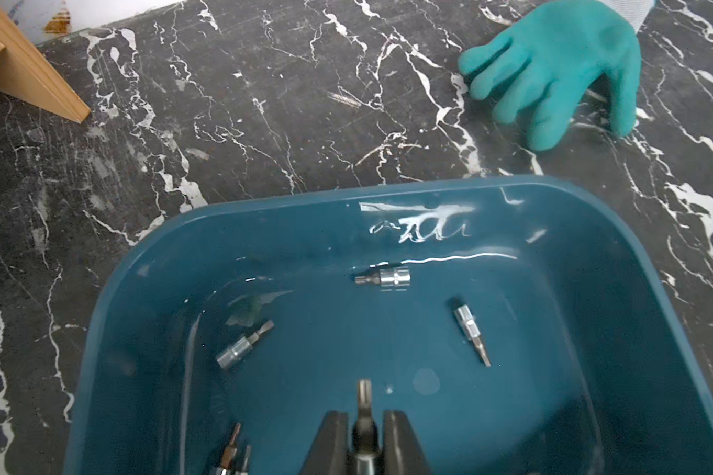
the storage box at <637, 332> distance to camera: 7 inches
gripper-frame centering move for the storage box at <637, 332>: right 5 inches, down 1 inch
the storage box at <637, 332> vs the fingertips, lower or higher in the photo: higher
